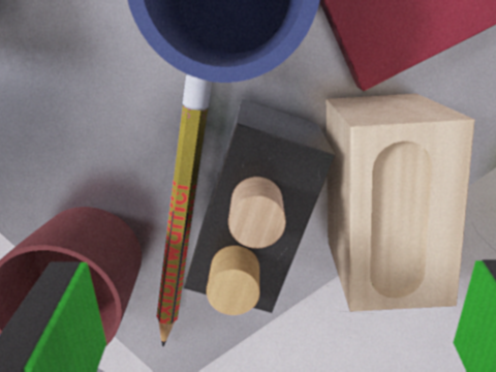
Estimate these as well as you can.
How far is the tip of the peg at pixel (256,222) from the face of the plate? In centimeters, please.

Around 1.8 centimeters

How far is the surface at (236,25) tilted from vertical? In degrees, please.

Around 90°

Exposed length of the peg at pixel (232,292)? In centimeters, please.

Around 1.6 centimeters

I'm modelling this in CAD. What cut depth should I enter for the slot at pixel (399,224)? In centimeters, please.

Around 0.5 centimeters

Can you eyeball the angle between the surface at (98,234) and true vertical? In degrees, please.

Around 3°

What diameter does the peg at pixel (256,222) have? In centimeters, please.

Around 1.7 centimeters

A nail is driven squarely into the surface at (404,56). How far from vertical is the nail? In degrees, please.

Around 0°

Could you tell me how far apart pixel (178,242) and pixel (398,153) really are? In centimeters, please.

Around 10.2 centimeters

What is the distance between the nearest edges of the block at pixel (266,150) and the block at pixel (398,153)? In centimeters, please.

Around 0.4 centimeters

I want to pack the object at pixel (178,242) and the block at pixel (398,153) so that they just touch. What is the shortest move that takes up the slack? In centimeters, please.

Around 4.7 centimeters

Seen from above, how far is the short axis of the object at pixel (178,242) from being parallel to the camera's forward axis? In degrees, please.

Around 80°

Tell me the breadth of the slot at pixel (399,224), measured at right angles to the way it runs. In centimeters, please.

Around 1.9 centimeters

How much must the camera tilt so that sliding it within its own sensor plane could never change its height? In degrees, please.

Around 20°

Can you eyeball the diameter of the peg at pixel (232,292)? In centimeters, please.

Around 1.7 centimeters

